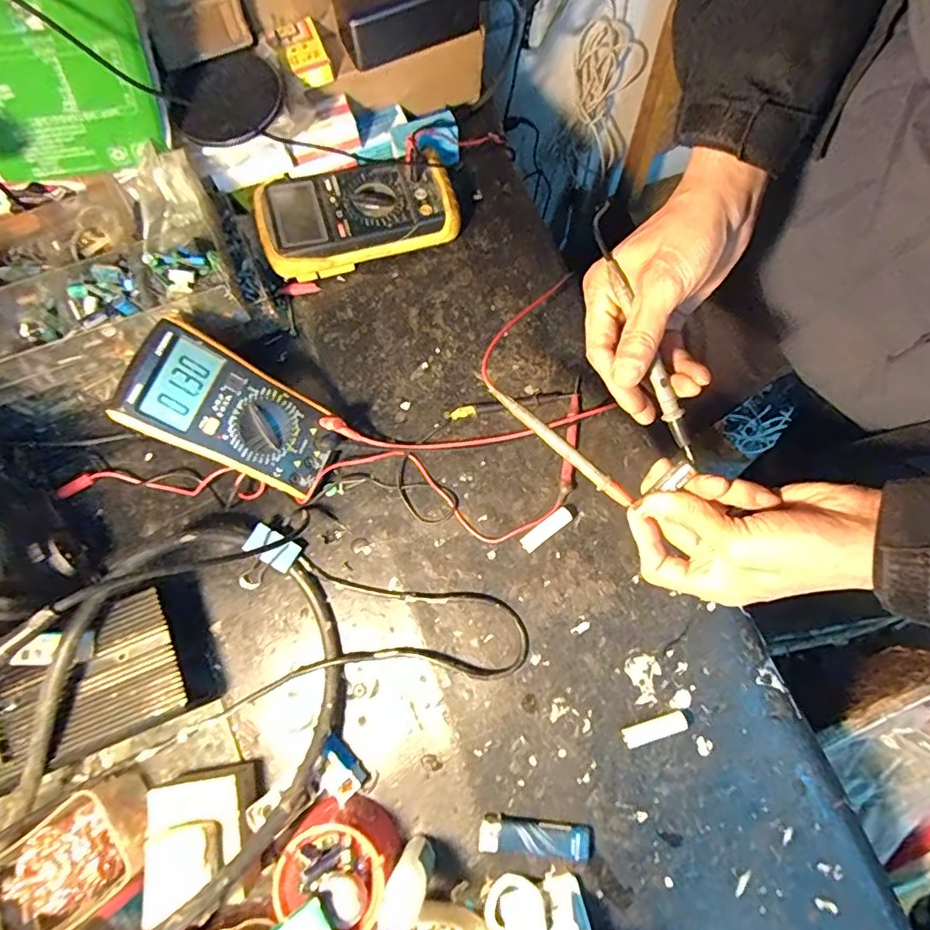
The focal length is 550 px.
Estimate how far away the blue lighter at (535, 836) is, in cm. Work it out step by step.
Edge pixels: (478, 833), (594, 846)
True size: about 8.9 cm
Apparent size = sqrt((594 - 478)^2 + (846 - 833)^2) = 117 px
Depth = focal length * true size / apparent size = 550 * 8.9 / 117 = 41.8 cm
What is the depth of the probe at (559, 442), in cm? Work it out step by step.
Edge pixels: (482, 380), (632, 505)
True size: about 14.2 cm
Apparent size = sqrt((632 - 482)^2 + (505 - 380)^2) = 195 px
Depth = focal length * true size / apparent size = 550 * 14.2 / 195 = 40.1 cm
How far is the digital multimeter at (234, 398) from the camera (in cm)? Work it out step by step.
Edge pixels: (130, 363), (330, 463)
True size: about 18.5 cm
Apparent size = sqrt((330 - 130)^2 + (463 - 363)^2) = 224 px
Depth = focal length * true size / apparent size = 550 * 18.5 / 224 = 45.4 cm
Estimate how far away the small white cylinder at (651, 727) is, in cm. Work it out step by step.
Edge pixels: (622, 740), (688, 717)
True size: about 5.5 cm
Apparent size = sqrt((688 - 622)^2 + (740 - 717)^2) = 70 px
Depth = focal length * true size / apparent size = 550 * 5.5 / 70 = 43.2 cm
